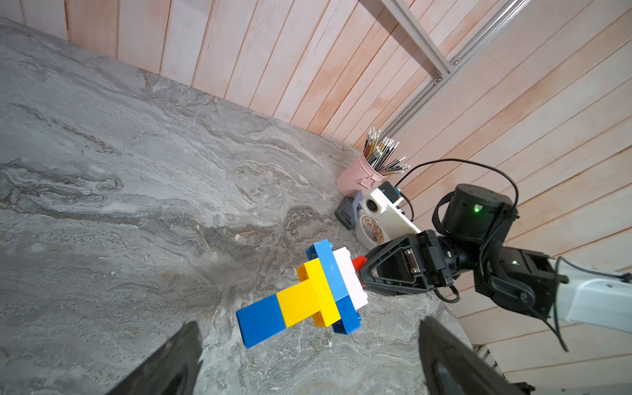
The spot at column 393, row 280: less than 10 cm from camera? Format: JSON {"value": false}
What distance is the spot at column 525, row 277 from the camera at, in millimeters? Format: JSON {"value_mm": 257}
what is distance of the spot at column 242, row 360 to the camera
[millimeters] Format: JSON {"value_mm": 279}
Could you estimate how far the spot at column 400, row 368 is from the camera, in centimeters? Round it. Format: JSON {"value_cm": 41}
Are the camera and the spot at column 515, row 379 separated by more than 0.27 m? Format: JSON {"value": true}
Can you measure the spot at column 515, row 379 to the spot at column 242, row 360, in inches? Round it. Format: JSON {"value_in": 29}
